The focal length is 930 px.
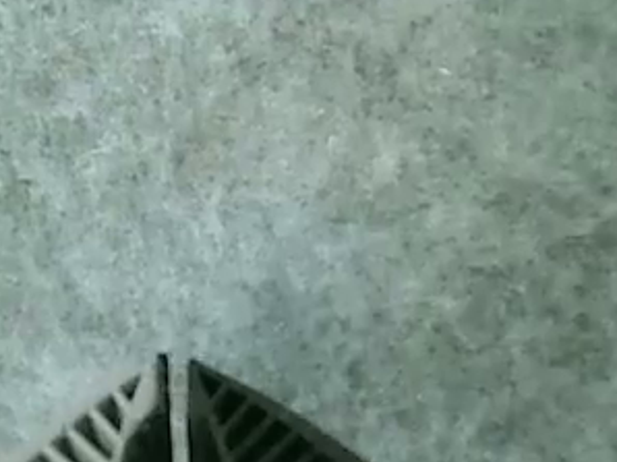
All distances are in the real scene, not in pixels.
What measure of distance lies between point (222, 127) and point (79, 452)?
0.070m

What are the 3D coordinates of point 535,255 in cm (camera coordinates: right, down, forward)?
(3.6, 0.4, 15.2)

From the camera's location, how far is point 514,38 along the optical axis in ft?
0.530

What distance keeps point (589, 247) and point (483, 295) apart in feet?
0.061

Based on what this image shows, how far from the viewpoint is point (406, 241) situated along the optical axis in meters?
0.154

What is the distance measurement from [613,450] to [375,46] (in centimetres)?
7.6

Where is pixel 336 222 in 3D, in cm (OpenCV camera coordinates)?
(0.5, -0.1, 15.5)

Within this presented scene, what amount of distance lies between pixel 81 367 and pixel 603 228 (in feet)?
0.288

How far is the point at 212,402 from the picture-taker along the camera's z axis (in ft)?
0.388

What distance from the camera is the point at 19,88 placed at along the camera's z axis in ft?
0.539

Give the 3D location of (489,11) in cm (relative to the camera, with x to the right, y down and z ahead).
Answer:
(3.1, -3.7, 16.3)

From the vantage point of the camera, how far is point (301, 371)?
15.0 cm

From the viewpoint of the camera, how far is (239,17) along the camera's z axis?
0.165 m

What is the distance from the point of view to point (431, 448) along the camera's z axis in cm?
14.6

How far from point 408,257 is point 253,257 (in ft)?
0.084

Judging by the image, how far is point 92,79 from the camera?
0.538 ft

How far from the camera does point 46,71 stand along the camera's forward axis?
0.165 m
